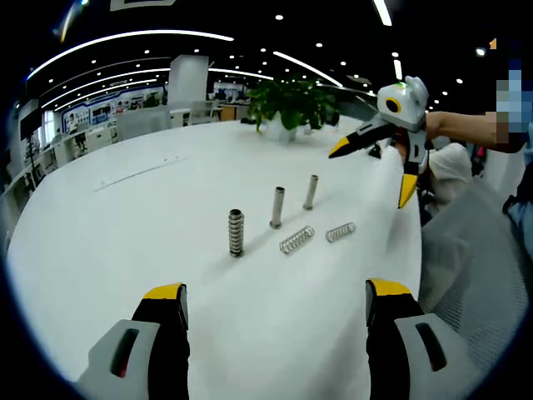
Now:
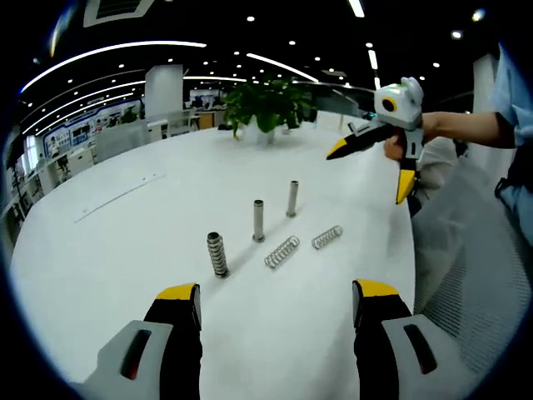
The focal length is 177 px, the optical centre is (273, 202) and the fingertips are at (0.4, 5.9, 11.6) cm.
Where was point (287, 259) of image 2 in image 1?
[301, 247]
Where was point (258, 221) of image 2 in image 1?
[278, 207]
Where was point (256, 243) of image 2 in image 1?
[273, 229]
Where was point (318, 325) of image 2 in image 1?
[327, 315]
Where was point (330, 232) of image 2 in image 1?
[343, 228]
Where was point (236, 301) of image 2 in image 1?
[248, 281]
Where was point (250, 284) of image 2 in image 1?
[263, 267]
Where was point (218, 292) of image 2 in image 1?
[230, 271]
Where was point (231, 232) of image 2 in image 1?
[248, 217]
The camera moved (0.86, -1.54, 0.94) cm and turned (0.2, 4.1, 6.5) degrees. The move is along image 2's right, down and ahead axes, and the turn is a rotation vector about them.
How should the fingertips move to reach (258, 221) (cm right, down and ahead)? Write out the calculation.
Same point in image 1: (278, 207)
Lens distortion: small
With the camera's turn undone = (278, 207) rotated by (-0.2, -4.1, -6.5) degrees = (266, 208)
Disparity in y = 208 - 221 = -13 px
Pixels from centre = 208 - 202 = 6 px
Depth = (focal length · move down - pixels from centre · move ahead) / disparity = (177 · (-1.54) - 6 · 0.94) / (-13) = (-272.58 - 5.64) / (-13) = -278.22 / (-13) = 21.4 cm
Right of the camera = (x - centre x) · depth / focal length = (258 - 273) · 21.4 / 177 = -1.8 cm
Down from the camera = (y - centre y) · depth / focal length = (221 - 202) · 21.4 / 177 = 2.3 cm
From the fingertips = (right, down, depth) - fingertips = (-1.8, 2.3, 21.4) - (0.4, 5.9, 11.6) = (-2.2, -3.6, 9.8) cm
Would closing now pinch that exact spot? no
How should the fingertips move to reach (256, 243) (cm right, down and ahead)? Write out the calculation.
Same point in image 1: (273, 229)
Lens distortion: small
With the camera's turn undone = (273, 229) rotated by (-0.2, -4.1, -6.5) degrees = (263, 230)
Disparity in y = 230 - 243 = -13 px
Pixels from centre = 230 - 202 = 28 px
Depth = (focal length · move down - pixels from centre · move ahead) / disparity = (177 · (-1.54) - 28 · 0.94) / (-13) = (-272.58 - 26.32) / (-13) = -298.9 / (-13) = 23.0 cm
Right of the camera ≈ -2.2 cm
Down from the camera ≈ 5.5 cm
From the fingertips = (right, down, depth) - fingertips = (-2.2, 5.5, 23.0) - (0.4, 5.9, 11.6) = (-2.6, -0.4, 11.4) cm
Would closing now pinch that exact spot? no
